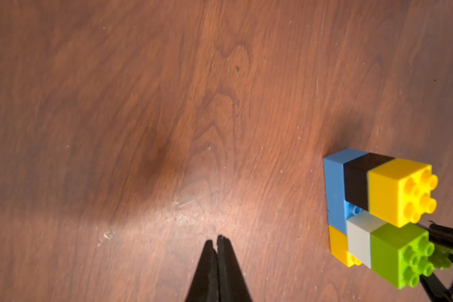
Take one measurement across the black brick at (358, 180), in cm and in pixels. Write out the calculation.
True span ~ 4.1 cm
Edge pixels: (348, 201), (373, 153)
Span in the image = sqrt((373 - 348)**2 + (201 - 153)**2) = 54 px
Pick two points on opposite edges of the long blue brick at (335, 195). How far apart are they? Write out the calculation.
True span ~ 6.7 cm
Edge pixels: (329, 224), (347, 148)
Span in the image = sqrt((347 - 329)**2 + (224 - 148)**2) = 78 px
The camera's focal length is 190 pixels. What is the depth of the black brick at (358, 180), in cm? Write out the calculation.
Depth = focal length * true span / span in the image = 190 * 4.1 / 54 = 14.4 cm
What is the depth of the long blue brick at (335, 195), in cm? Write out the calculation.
Depth = focal length * true span / span in the image = 190 * 6.7 / 78 = 16.3 cm
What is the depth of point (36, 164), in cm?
10.3
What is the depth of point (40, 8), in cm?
9.5
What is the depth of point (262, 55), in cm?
13.6
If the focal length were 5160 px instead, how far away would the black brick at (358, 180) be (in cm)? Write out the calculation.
Depth = focal length * true span / span in the image = 5160 * 4.1 / 54 = 391.8 cm
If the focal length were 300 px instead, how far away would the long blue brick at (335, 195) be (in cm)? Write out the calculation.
Depth = focal length * true span / span in the image = 300 * 6.7 / 78 = 25.8 cm
